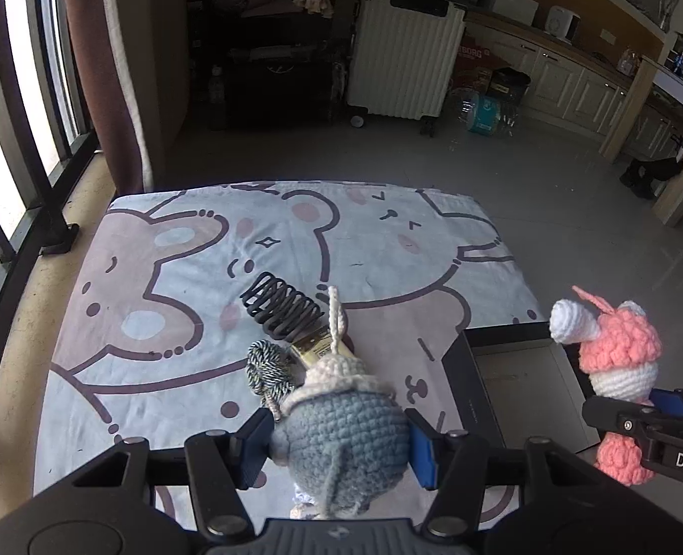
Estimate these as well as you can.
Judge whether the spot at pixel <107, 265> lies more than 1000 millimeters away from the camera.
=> No.
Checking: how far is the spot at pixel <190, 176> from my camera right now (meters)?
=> I'd say 0.96 meters.
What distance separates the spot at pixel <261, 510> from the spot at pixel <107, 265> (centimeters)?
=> My estimate is 43 centimeters.
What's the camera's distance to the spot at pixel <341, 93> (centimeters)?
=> It's about 119 centimeters away.
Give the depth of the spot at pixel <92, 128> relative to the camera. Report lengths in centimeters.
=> Looks like 72 centimeters.
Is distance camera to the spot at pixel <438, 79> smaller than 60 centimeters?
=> No.
